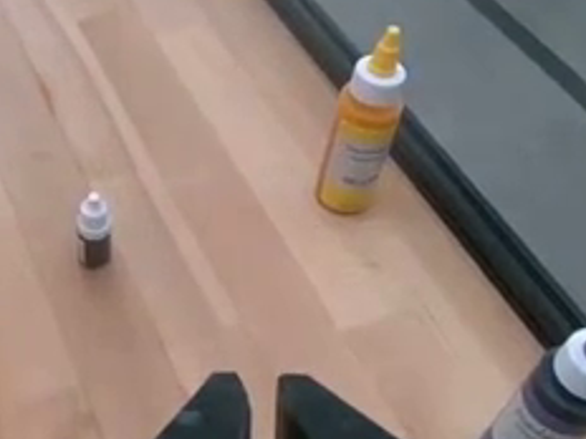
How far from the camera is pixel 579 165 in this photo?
6.175ft

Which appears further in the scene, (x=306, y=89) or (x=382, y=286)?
(x=306, y=89)

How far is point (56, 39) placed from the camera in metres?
0.587

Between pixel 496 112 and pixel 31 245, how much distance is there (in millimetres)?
1649

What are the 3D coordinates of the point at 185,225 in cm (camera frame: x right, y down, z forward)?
(-6.5, 0.4, 48.4)

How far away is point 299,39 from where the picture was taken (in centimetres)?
62.7

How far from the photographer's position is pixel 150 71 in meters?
0.578

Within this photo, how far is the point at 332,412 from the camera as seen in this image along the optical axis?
0.303ft

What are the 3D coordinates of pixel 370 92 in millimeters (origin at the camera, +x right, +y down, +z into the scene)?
(38, -67, 454)

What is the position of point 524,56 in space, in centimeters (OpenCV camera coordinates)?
(54.8, -39.0, 214.3)

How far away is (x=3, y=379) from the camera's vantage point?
390 millimetres

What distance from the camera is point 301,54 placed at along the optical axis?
2.029 feet

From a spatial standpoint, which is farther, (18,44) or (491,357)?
(18,44)

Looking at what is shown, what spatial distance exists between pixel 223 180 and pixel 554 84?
1.721 m

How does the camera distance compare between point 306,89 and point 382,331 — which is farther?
point 306,89

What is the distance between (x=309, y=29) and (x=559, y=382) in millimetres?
351

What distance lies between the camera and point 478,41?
2.161 meters

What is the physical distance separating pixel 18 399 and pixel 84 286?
79mm

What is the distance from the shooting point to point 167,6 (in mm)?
635

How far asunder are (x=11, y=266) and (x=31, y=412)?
0.095m

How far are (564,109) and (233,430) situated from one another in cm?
204.1
